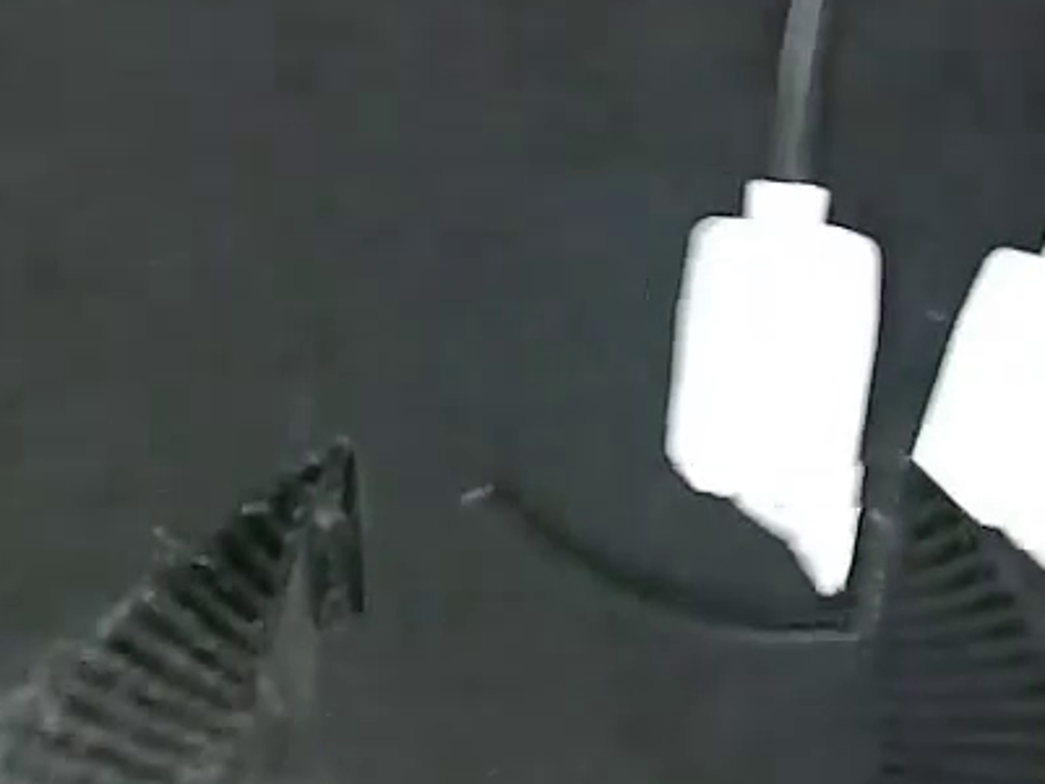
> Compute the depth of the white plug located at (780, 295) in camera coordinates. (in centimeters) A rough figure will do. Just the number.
21
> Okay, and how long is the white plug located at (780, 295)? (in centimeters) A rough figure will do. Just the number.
7
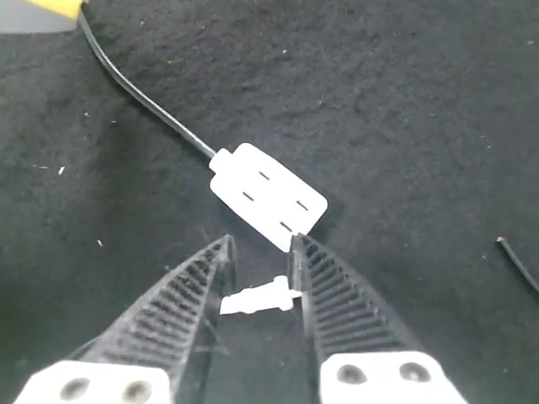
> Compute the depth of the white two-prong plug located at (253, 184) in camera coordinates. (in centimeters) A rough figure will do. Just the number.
17
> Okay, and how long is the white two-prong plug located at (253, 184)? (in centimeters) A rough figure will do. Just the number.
6
